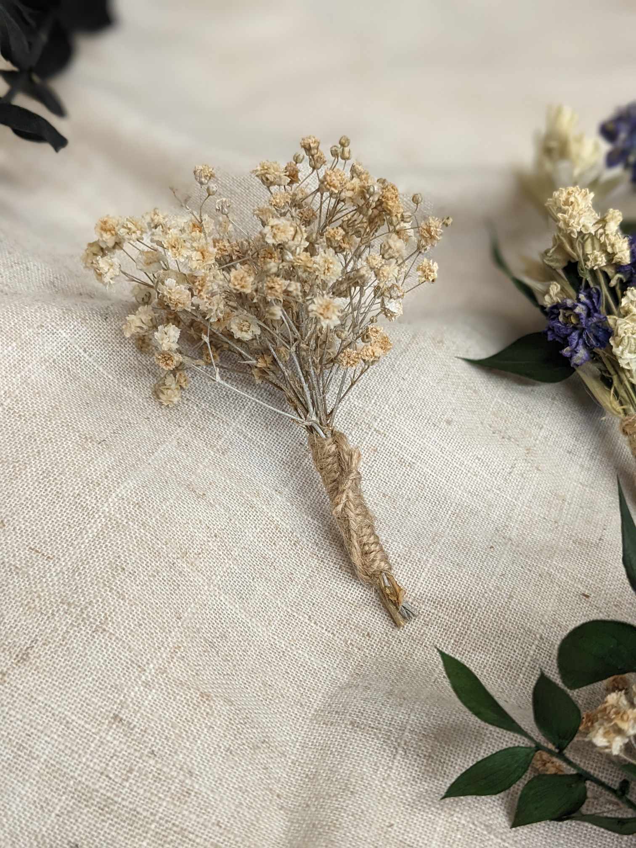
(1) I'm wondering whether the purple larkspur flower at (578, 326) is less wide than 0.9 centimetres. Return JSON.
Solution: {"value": false}
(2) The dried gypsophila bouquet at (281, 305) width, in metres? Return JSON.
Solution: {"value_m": 0.073}
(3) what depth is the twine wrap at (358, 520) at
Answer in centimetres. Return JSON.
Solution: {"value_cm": 27.6}
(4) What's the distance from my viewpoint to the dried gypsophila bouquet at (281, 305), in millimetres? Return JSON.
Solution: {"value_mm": 261}
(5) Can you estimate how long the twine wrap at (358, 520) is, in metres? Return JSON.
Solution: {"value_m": 0.049}
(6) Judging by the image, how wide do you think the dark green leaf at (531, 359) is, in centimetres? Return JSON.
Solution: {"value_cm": 1.2}
